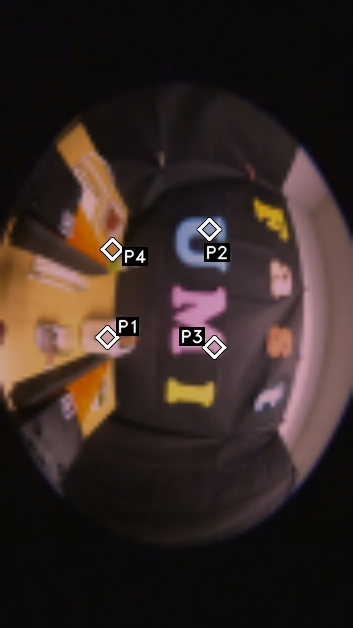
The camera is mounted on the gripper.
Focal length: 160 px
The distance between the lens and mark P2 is 72cm.
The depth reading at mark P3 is 75cm.
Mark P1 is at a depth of 45cm.
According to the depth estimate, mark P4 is 67cm from the camera.
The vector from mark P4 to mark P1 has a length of 45cm.
